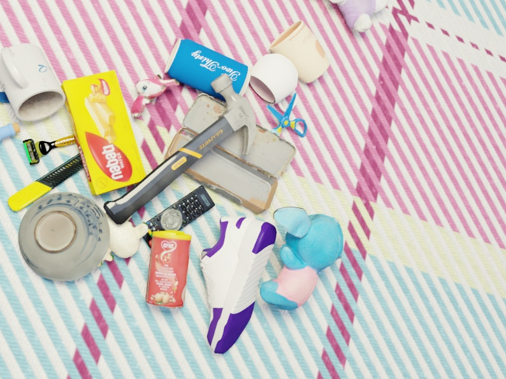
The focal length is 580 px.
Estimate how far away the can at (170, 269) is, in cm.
98.7
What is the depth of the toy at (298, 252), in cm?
102.1
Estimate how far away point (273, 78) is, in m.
1.091
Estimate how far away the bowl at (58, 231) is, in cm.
93.5
